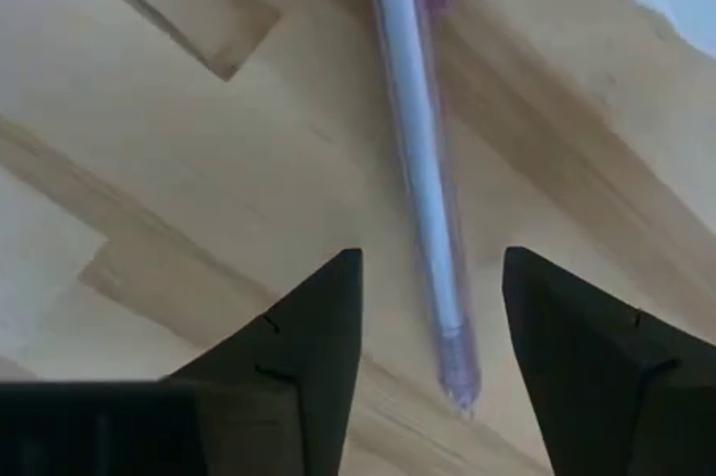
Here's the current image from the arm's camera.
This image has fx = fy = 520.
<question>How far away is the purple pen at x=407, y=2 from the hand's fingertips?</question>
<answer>5.5 cm.</answer>
